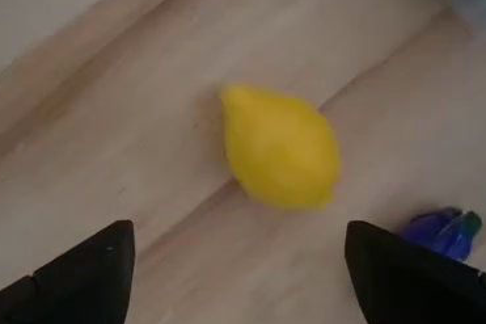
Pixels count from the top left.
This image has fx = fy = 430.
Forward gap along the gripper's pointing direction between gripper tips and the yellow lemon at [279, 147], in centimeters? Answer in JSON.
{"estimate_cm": 6.3}
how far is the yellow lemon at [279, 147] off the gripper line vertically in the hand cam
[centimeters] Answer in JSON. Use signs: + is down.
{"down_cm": -0.7}
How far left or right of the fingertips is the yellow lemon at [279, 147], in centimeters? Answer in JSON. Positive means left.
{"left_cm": -2.0}
